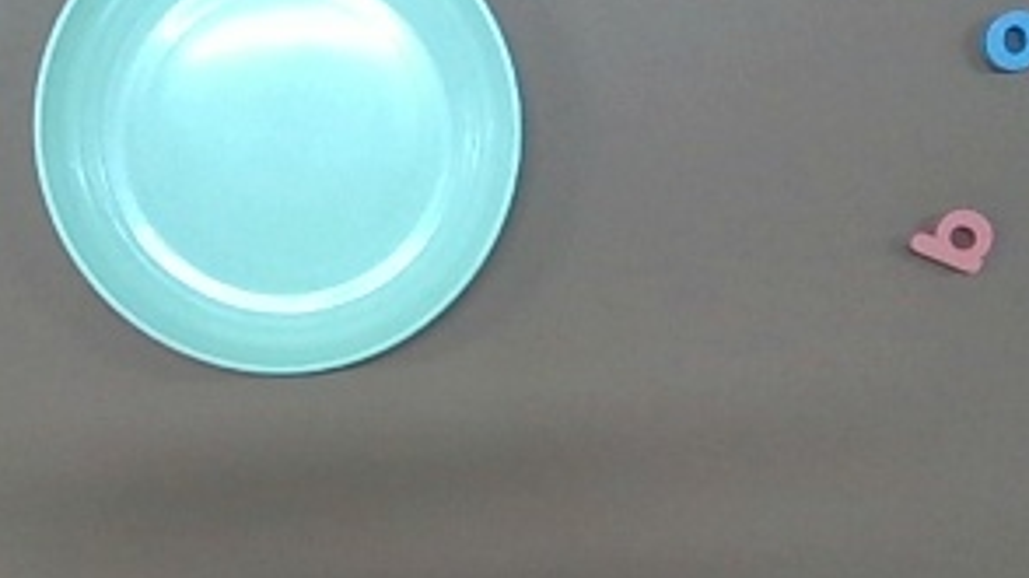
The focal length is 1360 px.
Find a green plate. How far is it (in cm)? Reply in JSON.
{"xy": [274, 82], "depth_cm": 56.9}
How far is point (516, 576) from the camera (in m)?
0.602
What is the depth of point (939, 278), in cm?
58.5
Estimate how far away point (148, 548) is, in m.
0.600
